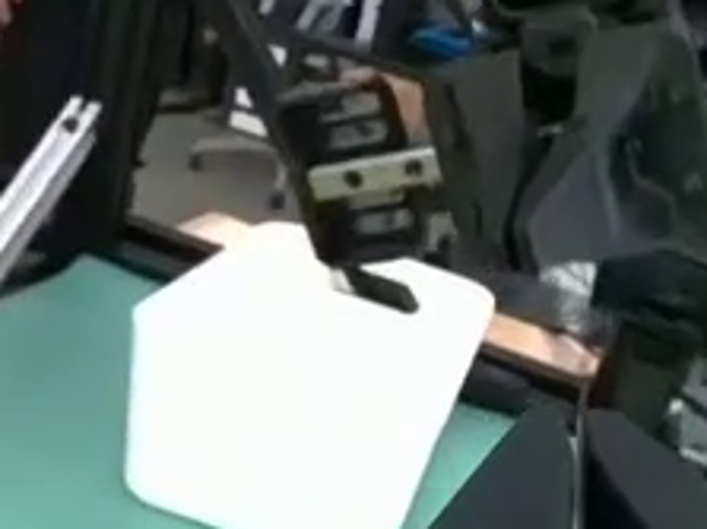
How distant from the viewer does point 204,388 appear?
1.409 feet

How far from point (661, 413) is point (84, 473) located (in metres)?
0.323

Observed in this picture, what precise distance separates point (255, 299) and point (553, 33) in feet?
0.988

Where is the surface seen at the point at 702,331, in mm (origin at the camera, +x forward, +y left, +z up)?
(583, -205, -39)

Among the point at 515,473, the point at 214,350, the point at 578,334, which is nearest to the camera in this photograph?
the point at 515,473

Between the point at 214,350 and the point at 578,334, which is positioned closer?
the point at 214,350

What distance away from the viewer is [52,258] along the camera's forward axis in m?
0.672

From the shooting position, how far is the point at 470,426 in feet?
1.915

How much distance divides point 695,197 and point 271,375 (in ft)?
0.676

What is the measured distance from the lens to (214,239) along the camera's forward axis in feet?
2.446

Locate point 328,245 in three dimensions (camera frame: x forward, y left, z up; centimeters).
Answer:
(33.7, 0.7, 0.6)

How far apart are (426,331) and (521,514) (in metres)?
0.496

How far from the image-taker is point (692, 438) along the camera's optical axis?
599 millimetres

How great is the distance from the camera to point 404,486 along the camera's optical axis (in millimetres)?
428

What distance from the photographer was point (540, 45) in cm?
27.6

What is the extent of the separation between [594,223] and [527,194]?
2.2 centimetres

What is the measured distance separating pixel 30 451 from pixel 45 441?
0.037 feet

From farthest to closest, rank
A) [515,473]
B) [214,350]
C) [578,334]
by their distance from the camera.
[578,334]
[214,350]
[515,473]

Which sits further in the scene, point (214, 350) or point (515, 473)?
point (214, 350)

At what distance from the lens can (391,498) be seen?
0.427 metres

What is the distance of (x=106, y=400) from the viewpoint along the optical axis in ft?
1.712

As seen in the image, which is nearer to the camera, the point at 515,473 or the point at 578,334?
the point at 515,473

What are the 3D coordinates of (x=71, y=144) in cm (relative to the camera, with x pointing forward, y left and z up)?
(64.9, 16.6, 7.2)
